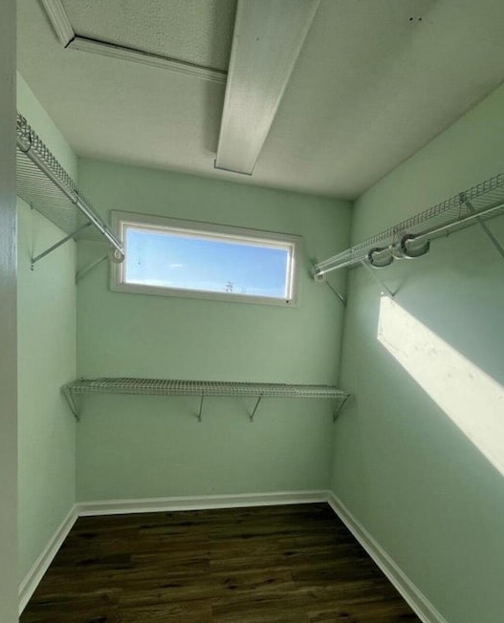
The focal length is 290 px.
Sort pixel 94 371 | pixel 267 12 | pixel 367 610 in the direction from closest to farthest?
pixel 267 12 < pixel 367 610 < pixel 94 371

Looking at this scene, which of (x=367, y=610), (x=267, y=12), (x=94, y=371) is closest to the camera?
(x=267, y=12)

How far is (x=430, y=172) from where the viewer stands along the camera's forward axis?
162 cm

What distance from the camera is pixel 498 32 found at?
1.06 meters

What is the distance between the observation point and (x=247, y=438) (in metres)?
2.29

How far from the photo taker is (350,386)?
2.21m

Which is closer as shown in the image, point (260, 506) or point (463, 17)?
point (463, 17)

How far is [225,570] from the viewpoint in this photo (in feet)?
5.34

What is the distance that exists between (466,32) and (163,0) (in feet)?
3.44

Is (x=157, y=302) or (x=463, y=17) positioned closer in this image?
(x=463, y=17)

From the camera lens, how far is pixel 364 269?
2182mm

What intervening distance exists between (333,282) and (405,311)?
2.54 ft

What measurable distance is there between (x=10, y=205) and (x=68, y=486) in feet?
7.00

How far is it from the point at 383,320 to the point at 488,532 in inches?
47.1

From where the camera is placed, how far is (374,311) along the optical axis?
202cm

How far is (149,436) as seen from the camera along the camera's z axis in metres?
2.20

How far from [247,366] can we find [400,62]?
74.6 inches

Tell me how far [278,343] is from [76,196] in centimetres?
157

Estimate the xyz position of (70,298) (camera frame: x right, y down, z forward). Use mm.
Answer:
(-1196, -70, 2053)

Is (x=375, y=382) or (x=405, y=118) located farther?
(x=375, y=382)

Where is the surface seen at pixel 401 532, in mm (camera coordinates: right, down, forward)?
(863, 1278, 1533)

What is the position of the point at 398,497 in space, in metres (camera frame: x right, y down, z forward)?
(0.86, 1.10, 1.58)

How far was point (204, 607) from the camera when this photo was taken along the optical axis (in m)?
1.39
